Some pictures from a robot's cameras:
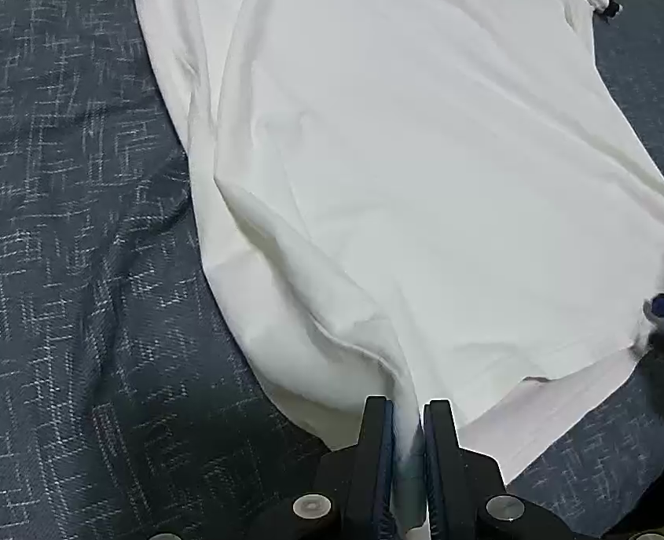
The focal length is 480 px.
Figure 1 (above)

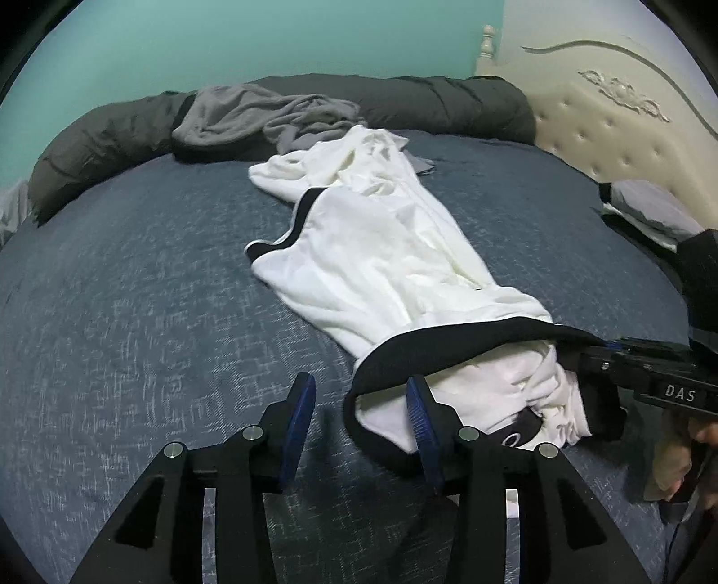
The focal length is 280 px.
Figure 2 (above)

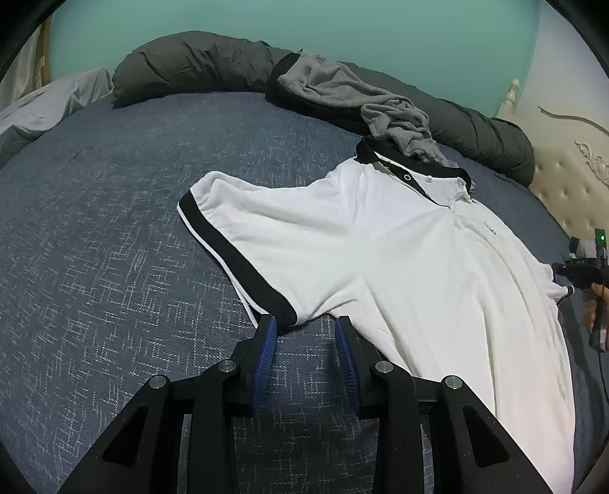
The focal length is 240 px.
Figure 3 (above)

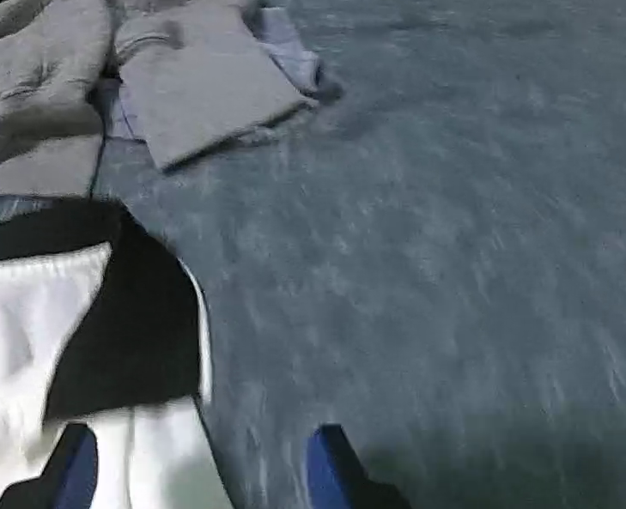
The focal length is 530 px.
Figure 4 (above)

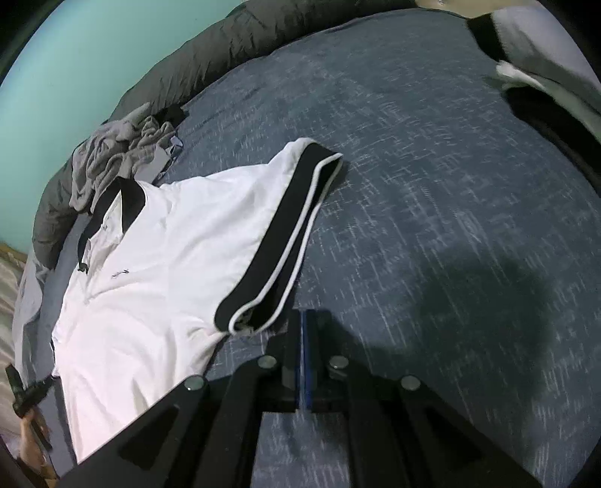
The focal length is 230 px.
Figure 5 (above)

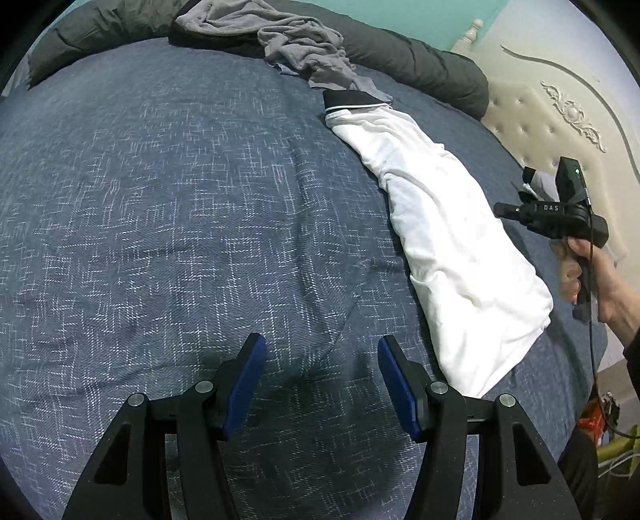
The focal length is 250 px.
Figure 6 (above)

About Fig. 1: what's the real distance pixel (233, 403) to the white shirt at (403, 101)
183 millimetres.
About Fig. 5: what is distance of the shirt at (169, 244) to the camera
195 millimetres.
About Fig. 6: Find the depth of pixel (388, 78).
617 millimetres.
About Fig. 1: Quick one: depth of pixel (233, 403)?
176 millimetres.
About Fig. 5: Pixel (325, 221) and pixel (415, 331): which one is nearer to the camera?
Pixel (415, 331).
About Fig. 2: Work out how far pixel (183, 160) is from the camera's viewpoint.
487 millimetres.
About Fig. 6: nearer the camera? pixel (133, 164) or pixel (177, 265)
Pixel (177, 265).
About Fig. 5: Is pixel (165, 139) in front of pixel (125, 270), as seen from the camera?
No.
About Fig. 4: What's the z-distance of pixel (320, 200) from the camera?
222 millimetres.
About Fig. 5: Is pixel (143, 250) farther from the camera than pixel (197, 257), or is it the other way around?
Pixel (143, 250).
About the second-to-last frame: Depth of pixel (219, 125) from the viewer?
296 millimetres.
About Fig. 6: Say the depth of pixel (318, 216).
175 millimetres.
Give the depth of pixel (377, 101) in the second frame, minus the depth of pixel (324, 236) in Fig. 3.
471 millimetres.
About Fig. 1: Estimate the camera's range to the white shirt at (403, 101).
260 millimetres.
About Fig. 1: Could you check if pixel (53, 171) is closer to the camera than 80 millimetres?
No.
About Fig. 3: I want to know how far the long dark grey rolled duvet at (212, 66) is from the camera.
496 millimetres.
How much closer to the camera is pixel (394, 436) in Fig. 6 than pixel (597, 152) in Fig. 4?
124 millimetres.
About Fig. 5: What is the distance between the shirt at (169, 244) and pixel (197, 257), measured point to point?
50 millimetres.
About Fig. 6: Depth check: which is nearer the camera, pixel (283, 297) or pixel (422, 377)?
Pixel (422, 377).
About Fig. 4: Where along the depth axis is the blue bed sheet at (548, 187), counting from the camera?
221 millimetres.
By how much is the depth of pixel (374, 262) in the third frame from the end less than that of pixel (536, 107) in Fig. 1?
108 millimetres.
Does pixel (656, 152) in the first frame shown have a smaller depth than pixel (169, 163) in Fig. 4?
No.
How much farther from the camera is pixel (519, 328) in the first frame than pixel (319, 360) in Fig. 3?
101 millimetres.
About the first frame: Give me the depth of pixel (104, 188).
188 millimetres.
